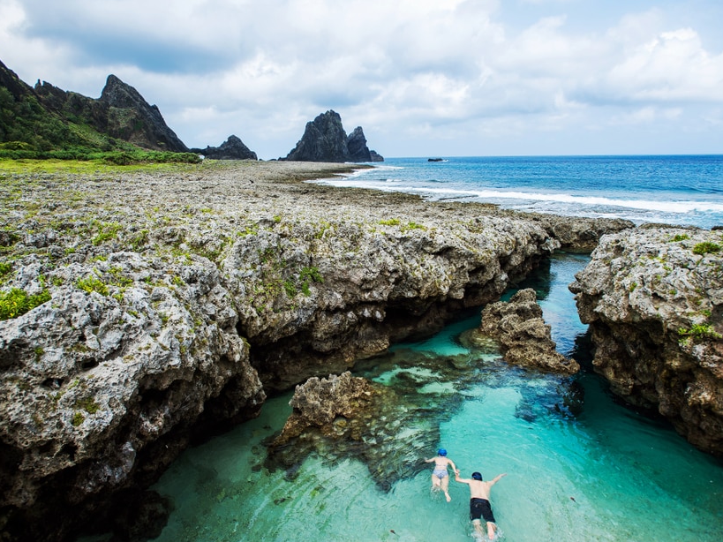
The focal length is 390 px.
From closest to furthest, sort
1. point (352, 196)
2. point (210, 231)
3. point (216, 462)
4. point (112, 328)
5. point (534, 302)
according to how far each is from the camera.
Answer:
point (112, 328), point (216, 462), point (210, 231), point (534, 302), point (352, 196)

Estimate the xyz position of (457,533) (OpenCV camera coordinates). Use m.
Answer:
(2.51, 6.87, 10.13)

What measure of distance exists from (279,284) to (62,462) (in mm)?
9367

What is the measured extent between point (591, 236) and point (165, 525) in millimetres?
42944

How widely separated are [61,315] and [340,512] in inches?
335

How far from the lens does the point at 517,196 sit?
72.9 metres

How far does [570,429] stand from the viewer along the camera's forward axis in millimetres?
14126

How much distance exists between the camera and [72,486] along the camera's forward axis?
334 inches

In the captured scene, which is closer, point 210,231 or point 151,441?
point 151,441

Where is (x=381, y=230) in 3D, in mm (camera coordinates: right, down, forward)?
(1024, -2038, 20035)

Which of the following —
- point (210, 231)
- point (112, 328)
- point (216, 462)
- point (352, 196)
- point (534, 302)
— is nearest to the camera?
point (112, 328)

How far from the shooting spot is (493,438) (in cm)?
1360

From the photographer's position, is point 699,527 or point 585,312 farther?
point 585,312

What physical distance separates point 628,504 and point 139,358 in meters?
13.6

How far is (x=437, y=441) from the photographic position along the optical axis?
13.4m

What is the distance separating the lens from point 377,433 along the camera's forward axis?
13.6 meters

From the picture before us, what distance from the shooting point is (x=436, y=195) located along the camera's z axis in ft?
226

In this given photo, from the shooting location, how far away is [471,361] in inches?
723

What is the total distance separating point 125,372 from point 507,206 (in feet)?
189

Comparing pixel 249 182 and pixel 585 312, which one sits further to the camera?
pixel 249 182

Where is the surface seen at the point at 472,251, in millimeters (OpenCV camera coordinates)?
(6299, -1122, 22323)

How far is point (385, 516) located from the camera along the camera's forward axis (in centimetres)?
1057

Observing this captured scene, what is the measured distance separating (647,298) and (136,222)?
19.7 m
